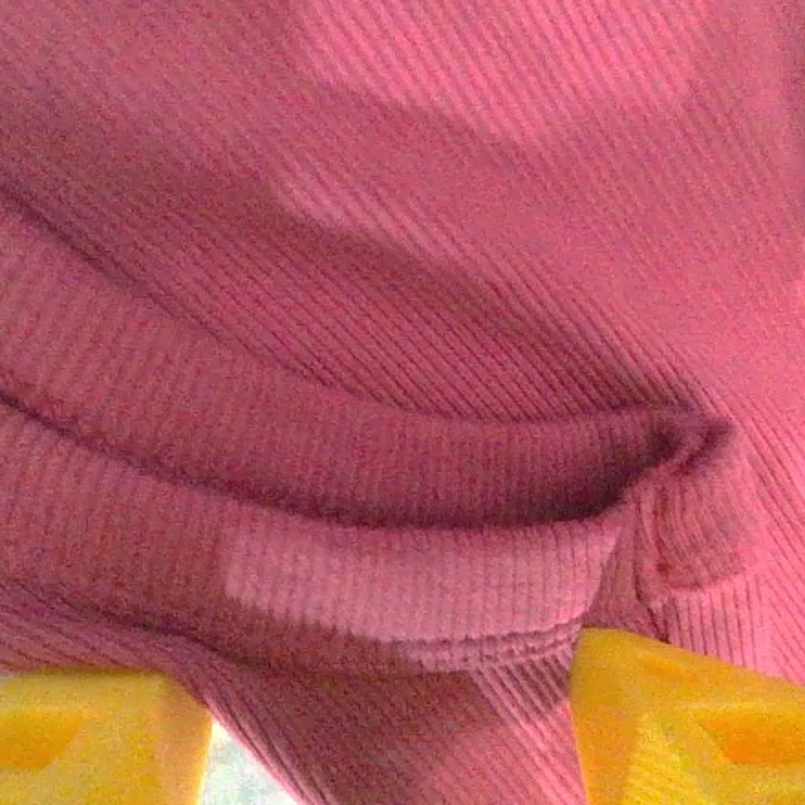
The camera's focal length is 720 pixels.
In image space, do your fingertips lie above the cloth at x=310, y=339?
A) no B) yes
A
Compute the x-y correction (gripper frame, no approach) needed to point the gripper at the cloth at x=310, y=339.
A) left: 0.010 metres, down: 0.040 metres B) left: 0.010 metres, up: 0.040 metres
B
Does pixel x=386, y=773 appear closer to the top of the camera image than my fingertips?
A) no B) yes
A
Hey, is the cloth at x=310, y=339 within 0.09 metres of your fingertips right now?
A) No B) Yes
B
